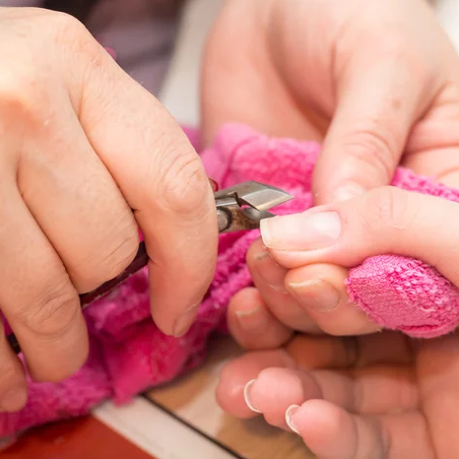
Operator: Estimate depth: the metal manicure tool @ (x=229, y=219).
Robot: Around 24.2 centimeters
